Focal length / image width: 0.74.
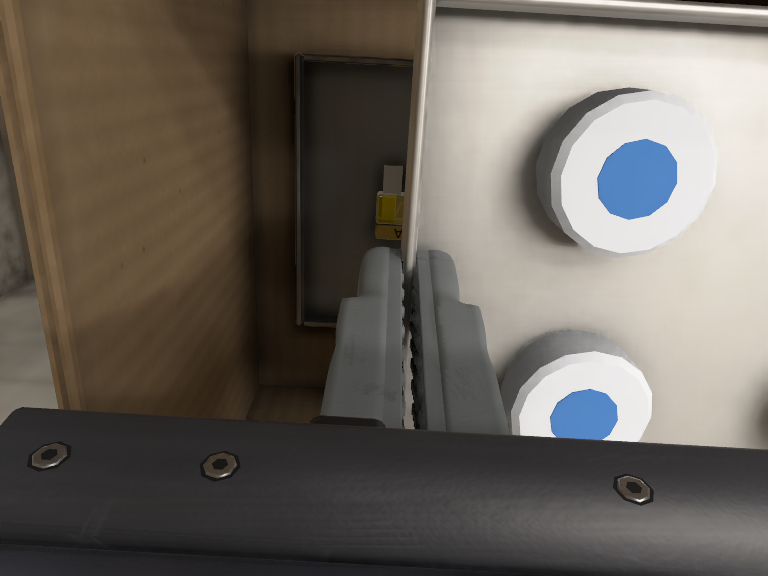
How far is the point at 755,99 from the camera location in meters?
0.152

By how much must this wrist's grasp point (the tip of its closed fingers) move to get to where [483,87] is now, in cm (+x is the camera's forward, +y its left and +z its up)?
(-1.4, -2.0, 5.0)

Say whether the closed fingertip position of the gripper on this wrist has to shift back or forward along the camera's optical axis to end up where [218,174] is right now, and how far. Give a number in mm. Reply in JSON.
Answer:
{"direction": "forward", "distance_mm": 41}

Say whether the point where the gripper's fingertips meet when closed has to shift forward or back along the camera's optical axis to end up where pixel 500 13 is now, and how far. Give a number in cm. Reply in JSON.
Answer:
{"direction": "back", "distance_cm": 2.0}

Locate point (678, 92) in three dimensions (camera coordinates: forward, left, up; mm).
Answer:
(151, -78, 52)

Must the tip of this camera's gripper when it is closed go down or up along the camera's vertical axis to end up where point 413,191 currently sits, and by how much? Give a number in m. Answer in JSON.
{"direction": "up", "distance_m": 0.022}

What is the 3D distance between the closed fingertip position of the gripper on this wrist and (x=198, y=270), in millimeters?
72

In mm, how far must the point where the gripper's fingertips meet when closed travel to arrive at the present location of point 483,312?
28

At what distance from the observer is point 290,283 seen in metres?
0.278

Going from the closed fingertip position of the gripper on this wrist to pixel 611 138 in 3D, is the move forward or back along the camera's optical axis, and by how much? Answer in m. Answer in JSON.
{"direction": "back", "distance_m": 0.026}

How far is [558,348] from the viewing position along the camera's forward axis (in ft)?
0.546

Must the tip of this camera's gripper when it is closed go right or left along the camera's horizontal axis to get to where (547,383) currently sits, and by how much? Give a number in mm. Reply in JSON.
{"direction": "right", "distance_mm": 40}

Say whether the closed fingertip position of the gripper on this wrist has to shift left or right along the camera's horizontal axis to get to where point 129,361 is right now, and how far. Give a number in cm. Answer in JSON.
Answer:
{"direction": "left", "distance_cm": 6.9}

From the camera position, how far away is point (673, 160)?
0.458ft

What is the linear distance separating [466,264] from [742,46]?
9.0 cm

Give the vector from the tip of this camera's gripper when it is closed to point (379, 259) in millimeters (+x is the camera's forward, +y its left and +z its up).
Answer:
(-14, 8, 5)

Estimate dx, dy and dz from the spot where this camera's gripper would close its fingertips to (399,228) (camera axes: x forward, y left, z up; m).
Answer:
(0.089, 0.000, 0.024)

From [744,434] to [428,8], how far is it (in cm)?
17.0

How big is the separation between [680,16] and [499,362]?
0.340 ft

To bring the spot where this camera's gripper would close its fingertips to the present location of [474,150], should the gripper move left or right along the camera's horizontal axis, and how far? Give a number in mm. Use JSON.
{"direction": "right", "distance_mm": 18}
